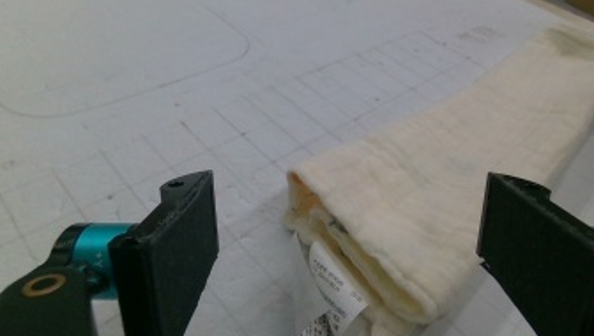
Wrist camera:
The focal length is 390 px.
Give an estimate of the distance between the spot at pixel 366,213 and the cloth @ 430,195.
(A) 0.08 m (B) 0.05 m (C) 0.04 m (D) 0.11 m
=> C
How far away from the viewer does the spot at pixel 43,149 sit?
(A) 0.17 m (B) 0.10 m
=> A
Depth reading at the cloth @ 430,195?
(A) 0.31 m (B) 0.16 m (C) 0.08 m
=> B
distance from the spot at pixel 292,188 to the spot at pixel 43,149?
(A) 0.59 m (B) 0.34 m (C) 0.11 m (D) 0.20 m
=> C
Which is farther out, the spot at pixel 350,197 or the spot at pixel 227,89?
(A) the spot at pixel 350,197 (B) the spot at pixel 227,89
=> B
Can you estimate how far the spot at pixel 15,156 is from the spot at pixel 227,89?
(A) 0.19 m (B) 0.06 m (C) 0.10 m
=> C
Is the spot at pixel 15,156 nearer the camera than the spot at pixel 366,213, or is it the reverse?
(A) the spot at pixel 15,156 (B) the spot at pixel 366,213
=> B
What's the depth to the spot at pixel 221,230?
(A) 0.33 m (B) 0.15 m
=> B
